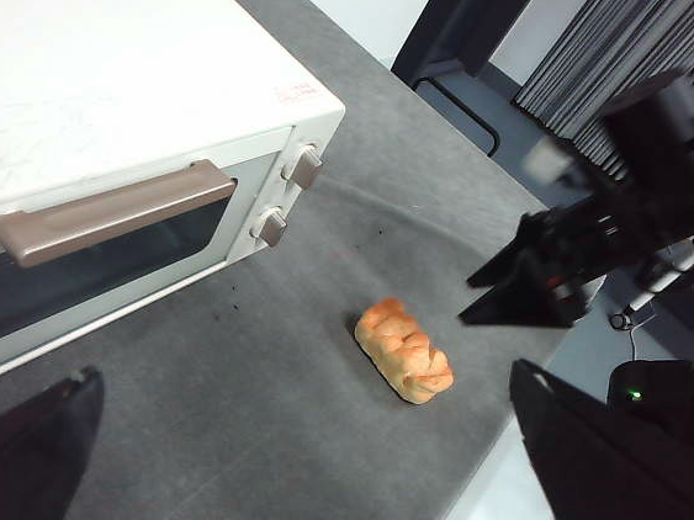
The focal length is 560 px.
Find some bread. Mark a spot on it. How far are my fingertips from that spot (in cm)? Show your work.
Where the fingertips would meet: pixel (313, 378), depth ~ 12.3 cm
Bread: pixel (416, 367), depth ~ 52.2 cm
Ahead = object depth - fingertip depth = 52.2 - 12.3 = 39.9 cm
Right of the fingertips ~ 9.9 cm
Down from the fingertips ~ 8.5 cm
Straight-line distance = sqrt(ahead**2 + right**2 + down**2) = sqrt(39.9**2 + 9.9**2 + 8.5**2) = 42.0 cm
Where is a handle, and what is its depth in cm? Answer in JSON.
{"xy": [46, 234], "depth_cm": 26.6}
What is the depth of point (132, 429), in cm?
41.8
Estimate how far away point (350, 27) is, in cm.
143.5
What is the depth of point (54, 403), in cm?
10.1
